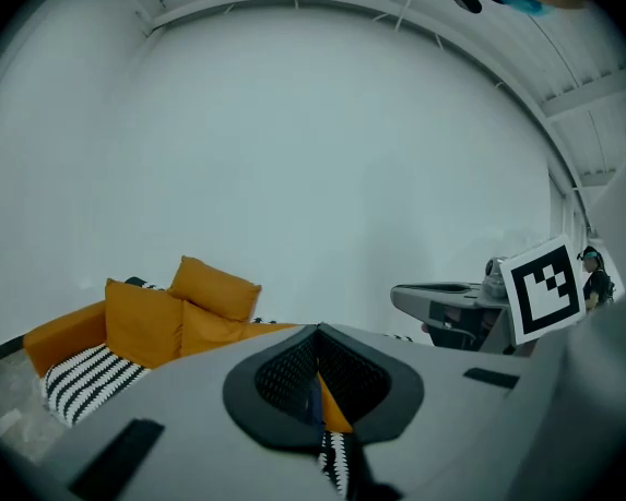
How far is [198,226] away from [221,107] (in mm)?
592

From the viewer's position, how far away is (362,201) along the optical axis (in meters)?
0.646

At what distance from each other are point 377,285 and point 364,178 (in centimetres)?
46.0

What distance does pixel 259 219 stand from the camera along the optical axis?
638 mm

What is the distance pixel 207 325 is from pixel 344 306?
53.6cm

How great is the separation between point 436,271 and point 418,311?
2.336 ft

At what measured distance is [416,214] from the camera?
659 millimetres

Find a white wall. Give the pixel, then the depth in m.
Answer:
(320, 167), 0.628 m

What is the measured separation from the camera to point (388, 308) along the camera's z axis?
691 millimetres

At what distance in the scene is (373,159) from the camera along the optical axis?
0.633m

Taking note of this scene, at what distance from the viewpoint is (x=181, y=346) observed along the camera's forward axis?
1.467 ft

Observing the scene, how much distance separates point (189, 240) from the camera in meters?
0.630

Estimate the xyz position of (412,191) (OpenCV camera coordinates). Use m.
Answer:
(0.447, -0.264, 0.650)

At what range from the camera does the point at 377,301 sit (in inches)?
26.99

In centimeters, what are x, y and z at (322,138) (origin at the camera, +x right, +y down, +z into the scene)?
(4.2, -47.9, 61.8)
